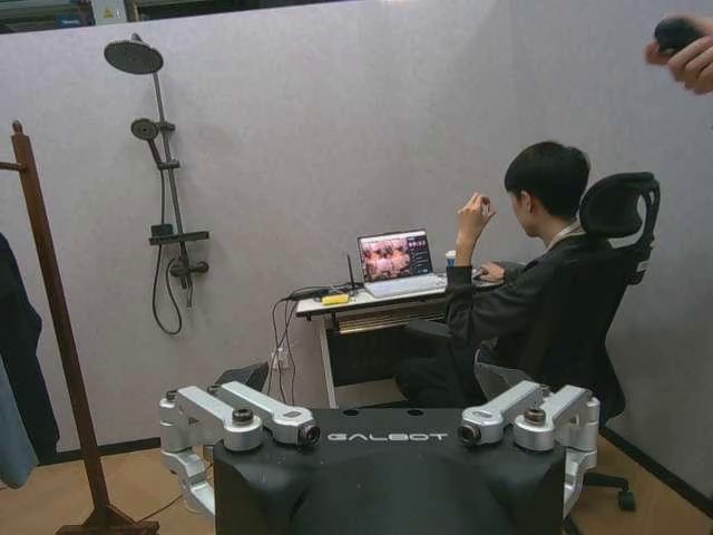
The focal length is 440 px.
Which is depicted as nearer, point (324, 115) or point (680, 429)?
point (680, 429)

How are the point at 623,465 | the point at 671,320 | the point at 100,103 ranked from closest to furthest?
the point at 671,320
the point at 623,465
the point at 100,103

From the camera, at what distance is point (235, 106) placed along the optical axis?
219.1 centimetres

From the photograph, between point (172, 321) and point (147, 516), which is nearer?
point (147, 516)

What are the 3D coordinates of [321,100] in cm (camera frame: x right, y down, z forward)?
(-15.7, -86.1, 221.6)

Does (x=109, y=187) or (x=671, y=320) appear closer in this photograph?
(x=671, y=320)

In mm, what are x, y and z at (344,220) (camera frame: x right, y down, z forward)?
(-39, -262, 2288)

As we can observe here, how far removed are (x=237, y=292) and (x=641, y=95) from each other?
1908 millimetres

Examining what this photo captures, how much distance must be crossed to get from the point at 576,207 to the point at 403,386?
90.8cm

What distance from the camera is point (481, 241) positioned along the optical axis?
2300 mm

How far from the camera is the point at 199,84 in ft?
7.111

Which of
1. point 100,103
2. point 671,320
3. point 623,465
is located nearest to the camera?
point 671,320

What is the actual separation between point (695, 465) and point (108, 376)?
2.565 m

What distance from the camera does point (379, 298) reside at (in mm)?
1861

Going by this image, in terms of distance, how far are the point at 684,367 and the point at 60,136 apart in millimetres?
2813

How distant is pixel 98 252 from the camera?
2.219 metres

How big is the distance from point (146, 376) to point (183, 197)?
0.963m

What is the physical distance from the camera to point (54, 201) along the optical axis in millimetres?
2172

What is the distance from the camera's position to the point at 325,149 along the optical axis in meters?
2.243

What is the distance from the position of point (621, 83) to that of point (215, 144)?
1.773 m

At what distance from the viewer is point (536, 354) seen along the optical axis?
116.7 centimetres

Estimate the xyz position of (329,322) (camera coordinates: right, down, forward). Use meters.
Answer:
(-0.109, 0.249, 2.077)

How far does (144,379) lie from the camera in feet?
7.555
